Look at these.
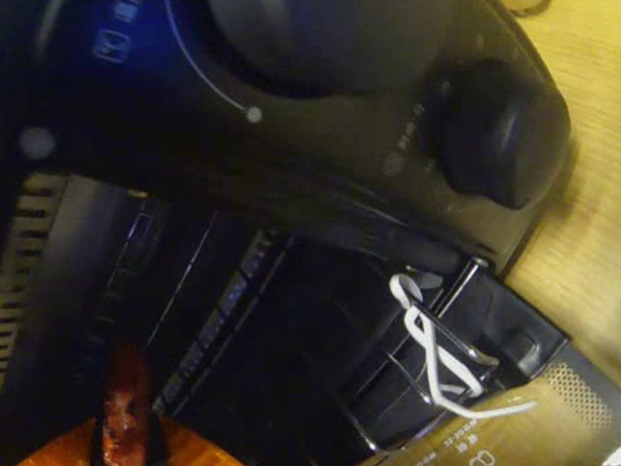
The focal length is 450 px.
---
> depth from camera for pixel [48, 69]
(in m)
0.05
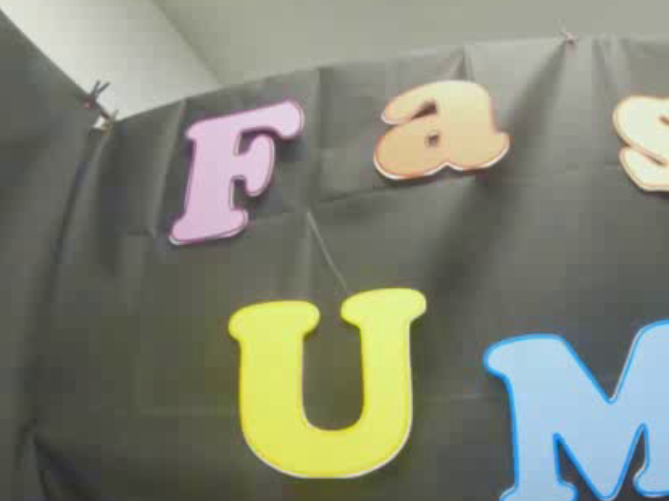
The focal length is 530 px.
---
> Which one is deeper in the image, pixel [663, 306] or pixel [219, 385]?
pixel [219, 385]
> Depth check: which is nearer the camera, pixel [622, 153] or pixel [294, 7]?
pixel [622, 153]
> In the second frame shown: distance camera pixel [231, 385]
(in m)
0.86
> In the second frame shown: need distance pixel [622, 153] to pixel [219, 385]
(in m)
0.87
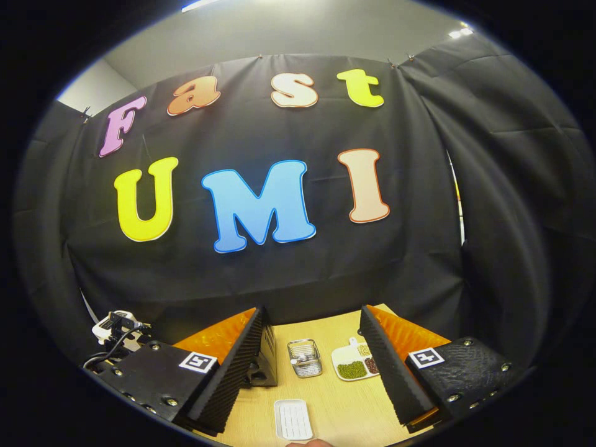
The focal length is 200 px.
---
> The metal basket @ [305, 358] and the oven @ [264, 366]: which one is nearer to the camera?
oven
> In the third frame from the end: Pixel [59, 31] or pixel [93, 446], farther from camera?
pixel [93, 446]
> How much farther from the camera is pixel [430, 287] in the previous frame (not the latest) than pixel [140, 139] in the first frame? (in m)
0.78
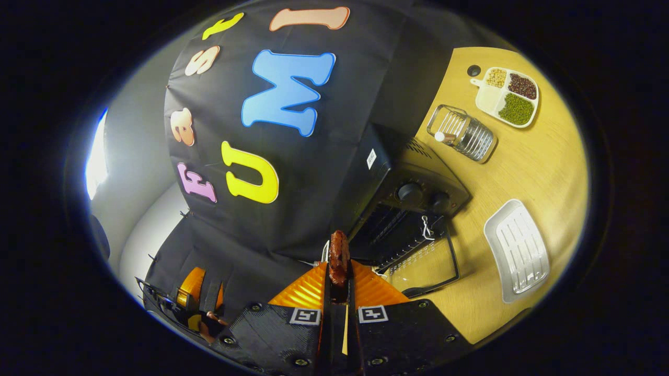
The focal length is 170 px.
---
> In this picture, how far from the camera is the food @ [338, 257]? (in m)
0.11
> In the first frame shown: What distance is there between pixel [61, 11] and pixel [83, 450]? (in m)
0.12
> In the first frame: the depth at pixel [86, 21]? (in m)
0.05
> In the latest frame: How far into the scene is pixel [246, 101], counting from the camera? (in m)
0.43
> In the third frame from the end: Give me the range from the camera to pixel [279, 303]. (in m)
0.90
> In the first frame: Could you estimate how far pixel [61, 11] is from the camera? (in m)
0.04
